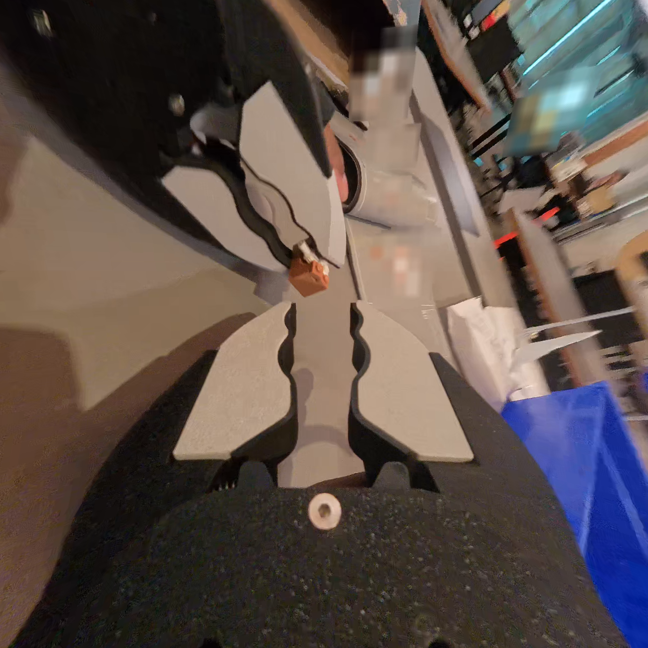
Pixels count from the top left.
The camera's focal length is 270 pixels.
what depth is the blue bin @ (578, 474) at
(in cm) 17.4 centimeters from the camera.
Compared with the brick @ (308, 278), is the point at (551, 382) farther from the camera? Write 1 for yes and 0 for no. 1
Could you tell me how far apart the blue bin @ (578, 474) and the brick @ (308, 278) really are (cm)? Around 21.1 centimeters, point to point.
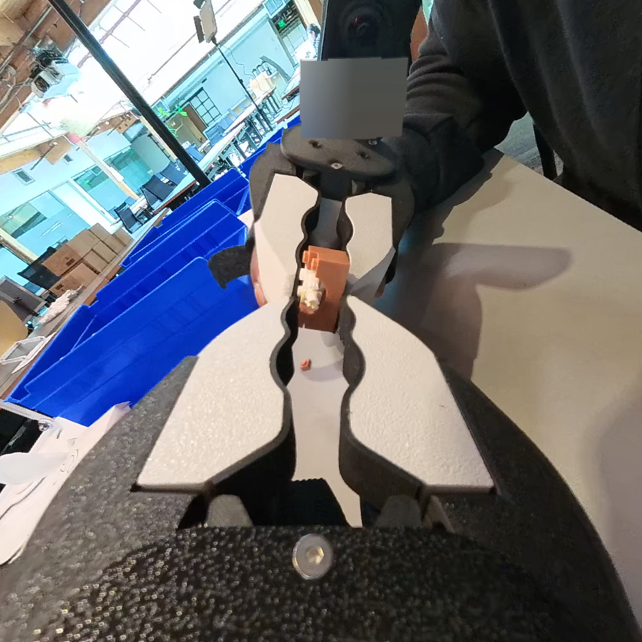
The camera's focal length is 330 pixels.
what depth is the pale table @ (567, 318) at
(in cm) 18.8 centimeters from the camera.
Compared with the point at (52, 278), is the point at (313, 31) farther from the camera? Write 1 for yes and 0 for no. 1
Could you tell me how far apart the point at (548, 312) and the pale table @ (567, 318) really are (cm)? Around 1.0 centimeters, point to point.
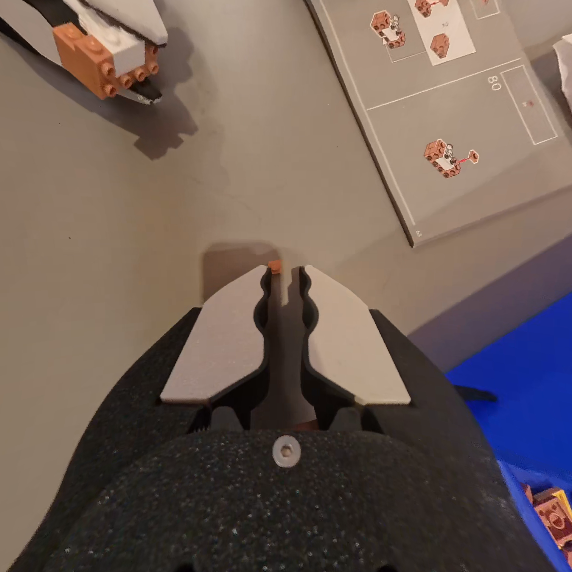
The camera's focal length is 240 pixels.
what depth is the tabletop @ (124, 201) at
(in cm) 15.1 centimeters from the camera.
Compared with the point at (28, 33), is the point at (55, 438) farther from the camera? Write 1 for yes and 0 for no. 1
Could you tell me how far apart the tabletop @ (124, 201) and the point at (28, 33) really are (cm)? Around 7.4 centimeters, point to point.
